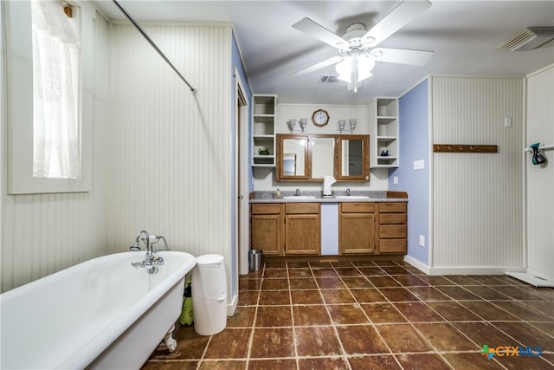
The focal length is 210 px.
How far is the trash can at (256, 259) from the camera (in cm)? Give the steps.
Edges: (256, 249), (254, 271)
True span ~ 28.9 cm
Span in the image = sqrt((256 - 254)**2 + (271 - 249)**2) = 22 px
Distance = focal length * true span / span in the image = 210 * 28.9 / 22 = 275.9 cm
